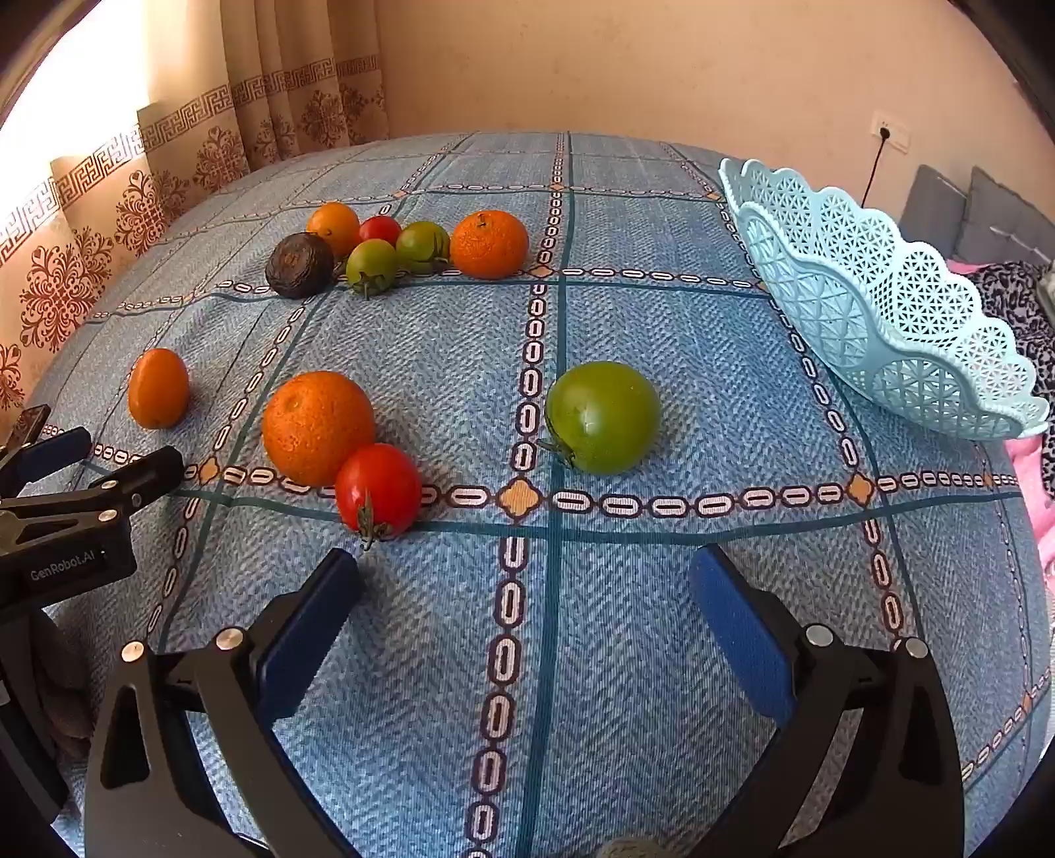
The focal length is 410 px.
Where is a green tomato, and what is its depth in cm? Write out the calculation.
Position in the image: (602, 409)
Endpoints: (545, 410), (659, 425)
Apparent size = √((659 − 545)² + (425 − 410)²) = 115 px
Real size ≈ 3.4 cm
Distance from the camera = focal length × real size ÷ apparent size = 410 × 3.4 ÷ 115 = 12.1 cm
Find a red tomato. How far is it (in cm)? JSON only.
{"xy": [379, 480], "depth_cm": 10.5}
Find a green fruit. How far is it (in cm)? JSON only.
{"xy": [422, 245], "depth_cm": 18.5}
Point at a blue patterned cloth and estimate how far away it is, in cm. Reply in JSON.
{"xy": [529, 686], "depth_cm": 9.2}
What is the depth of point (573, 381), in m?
0.118
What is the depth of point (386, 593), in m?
0.106
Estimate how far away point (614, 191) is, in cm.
27.1
